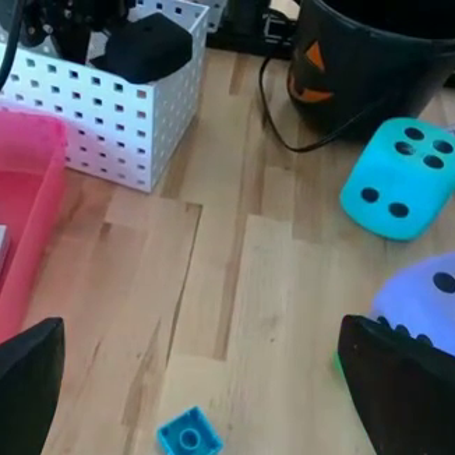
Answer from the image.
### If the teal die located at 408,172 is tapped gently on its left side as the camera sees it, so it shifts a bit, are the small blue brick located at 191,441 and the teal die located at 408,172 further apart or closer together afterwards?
Further apart

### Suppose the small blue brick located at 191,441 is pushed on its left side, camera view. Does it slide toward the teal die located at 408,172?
Yes

